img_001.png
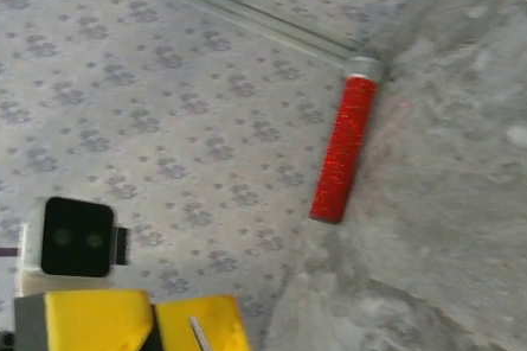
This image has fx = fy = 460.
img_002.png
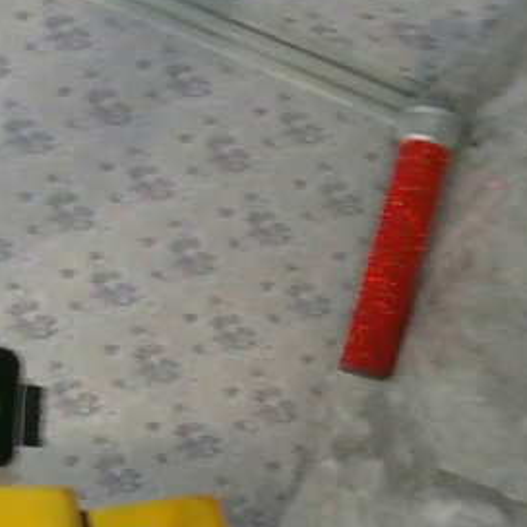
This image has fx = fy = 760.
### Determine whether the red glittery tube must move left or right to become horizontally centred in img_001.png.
left

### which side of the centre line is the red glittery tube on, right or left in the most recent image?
right

